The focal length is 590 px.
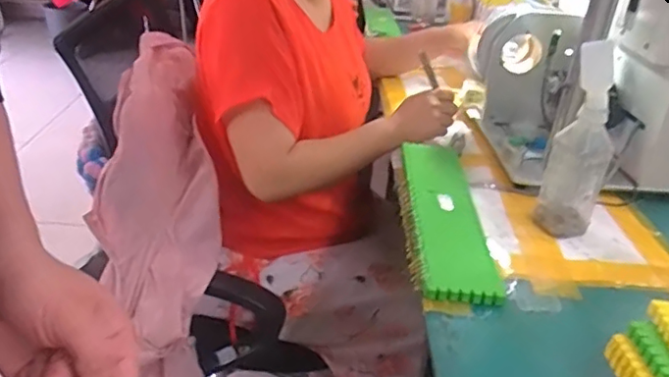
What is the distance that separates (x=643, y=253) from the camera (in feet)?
2.333

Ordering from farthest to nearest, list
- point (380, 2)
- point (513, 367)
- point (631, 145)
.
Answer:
point (380, 2)
point (631, 145)
point (513, 367)

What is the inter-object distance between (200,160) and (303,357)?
1.205ft

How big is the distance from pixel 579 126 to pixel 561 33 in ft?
0.918

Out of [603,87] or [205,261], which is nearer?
[603,87]

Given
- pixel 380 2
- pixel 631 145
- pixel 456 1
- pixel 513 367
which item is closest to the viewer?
pixel 513 367

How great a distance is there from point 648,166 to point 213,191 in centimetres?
62.0

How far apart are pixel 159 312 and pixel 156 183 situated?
18.9 centimetres

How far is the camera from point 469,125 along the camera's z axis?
3.316ft

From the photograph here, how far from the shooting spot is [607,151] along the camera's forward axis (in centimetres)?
67.7

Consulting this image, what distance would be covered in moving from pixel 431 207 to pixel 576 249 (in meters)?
0.174

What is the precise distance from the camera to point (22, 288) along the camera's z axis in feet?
1.143

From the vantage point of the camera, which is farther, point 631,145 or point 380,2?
point 380,2

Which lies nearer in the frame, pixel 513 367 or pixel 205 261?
pixel 513 367

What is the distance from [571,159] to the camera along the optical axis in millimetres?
696

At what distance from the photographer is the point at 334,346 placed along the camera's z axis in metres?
0.975

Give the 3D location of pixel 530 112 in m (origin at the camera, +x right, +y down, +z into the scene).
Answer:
(0.315, -0.123, 0.962)

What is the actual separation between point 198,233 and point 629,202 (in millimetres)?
615

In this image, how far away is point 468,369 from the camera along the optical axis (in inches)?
20.31

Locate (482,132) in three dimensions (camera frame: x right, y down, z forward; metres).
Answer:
(0.244, -0.093, 0.984)

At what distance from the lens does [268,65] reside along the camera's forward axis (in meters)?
0.843

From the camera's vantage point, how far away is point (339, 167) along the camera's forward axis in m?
0.894

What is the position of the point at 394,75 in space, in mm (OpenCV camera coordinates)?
(124, -233, 1223)
